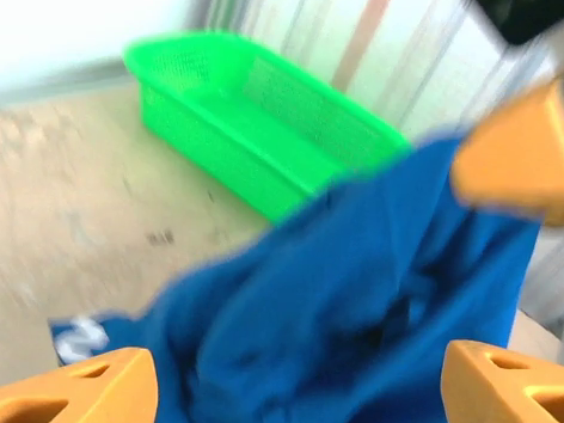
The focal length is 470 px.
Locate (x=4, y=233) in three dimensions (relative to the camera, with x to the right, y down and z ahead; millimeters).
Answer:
(-260, 21, 439)

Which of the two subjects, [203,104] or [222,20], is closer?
[203,104]

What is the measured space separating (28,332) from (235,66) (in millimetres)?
525

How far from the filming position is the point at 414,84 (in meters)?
0.681

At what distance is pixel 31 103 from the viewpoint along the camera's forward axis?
0.594 metres

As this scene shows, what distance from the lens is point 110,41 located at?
29.89 inches

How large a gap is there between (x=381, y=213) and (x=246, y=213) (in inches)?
17.08

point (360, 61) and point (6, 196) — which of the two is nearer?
point (6, 196)

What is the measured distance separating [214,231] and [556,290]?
1.644 ft

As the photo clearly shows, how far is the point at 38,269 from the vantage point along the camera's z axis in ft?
1.392

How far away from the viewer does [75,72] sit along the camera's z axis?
746 mm

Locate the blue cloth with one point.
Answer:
(332, 317)

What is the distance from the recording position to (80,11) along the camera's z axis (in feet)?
2.238

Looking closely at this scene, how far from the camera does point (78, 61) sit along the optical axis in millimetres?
737

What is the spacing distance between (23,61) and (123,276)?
1.357 feet

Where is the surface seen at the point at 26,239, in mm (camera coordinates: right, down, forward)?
(-241, 26, 444)

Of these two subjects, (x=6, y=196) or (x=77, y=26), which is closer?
(x=6, y=196)

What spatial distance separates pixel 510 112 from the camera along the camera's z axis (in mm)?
153
